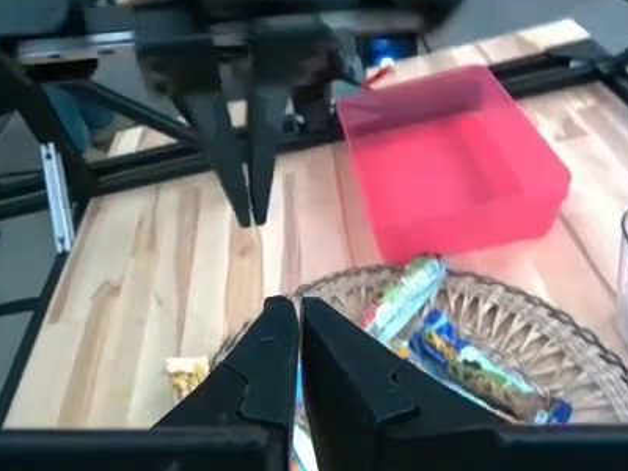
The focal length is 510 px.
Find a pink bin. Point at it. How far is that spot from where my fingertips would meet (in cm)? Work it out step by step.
Where the fingertips would meet: at (306, 323), depth ≈ 10.9 cm
Pink bin: at (465, 176), depth ≈ 59.0 cm
Ahead = object depth − fingertip depth = 59.0 − 10.9 = 48.1 cm
Right of the fingertips ≈ 23.2 cm
Down from the fingertips ≈ -8.8 cm
Distance = √(ahead² + right² + down²) = √(48.1² + 23.2² + (-8.8)²) = 54.1 cm
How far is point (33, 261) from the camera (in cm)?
215.2
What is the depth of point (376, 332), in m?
0.446
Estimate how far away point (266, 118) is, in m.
0.209
